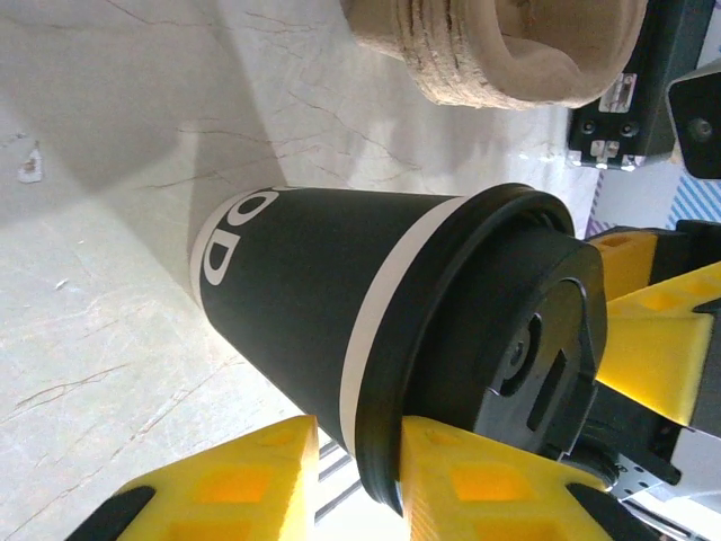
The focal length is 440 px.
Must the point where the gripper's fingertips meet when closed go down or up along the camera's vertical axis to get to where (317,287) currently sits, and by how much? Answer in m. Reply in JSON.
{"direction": "up", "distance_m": 0.031}

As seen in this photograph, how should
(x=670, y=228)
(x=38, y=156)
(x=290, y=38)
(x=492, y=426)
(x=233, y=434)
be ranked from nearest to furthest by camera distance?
(x=492, y=426), (x=38, y=156), (x=290, y=38), (x=233, y=434), (x=670, y=228)

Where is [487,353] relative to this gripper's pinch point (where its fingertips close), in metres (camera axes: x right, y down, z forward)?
(0.025, -0.019, -0.007)

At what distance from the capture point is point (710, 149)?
17.1cm

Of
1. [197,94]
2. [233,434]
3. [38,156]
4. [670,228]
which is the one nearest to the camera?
[38,156]

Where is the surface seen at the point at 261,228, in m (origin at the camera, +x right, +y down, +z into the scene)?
(-0.029, -0.014, 0.139)

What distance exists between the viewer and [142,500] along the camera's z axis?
6.0 centimetres

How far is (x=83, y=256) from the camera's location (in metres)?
0.137

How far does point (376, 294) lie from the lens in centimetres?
9.5

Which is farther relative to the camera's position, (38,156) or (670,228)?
(670,228)

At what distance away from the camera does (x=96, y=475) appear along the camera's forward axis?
160mm

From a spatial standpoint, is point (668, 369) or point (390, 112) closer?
point (668, 369)

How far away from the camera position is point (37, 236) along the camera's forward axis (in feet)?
0.415

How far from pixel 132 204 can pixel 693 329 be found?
17.3cm

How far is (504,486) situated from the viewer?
0.069 m

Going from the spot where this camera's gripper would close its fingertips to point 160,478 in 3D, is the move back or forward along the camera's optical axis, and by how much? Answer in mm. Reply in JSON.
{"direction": "back", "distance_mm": 27}

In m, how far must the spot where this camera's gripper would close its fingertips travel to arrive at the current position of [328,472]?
0.203

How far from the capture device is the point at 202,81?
150 millimetres

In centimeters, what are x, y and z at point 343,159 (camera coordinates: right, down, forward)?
(-0.5, -5.3, 21.0)

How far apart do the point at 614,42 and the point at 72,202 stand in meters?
0.211

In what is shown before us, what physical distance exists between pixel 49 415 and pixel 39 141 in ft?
0.282

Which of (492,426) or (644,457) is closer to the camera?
(492,426)

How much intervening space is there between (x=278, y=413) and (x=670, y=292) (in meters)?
0.176

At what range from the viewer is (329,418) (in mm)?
103

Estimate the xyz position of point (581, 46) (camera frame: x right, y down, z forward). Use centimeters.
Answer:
(9.6, -9.5, 18.5)

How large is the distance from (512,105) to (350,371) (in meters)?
0.130
